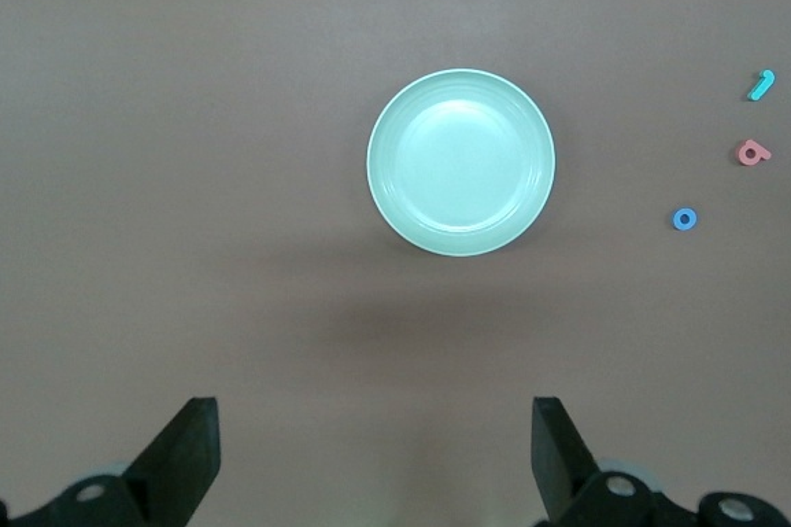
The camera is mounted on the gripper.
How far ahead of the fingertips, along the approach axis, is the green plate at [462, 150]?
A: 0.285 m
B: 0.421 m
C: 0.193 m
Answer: B
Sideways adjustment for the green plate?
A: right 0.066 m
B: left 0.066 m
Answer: A
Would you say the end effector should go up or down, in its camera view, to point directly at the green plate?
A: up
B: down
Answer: A
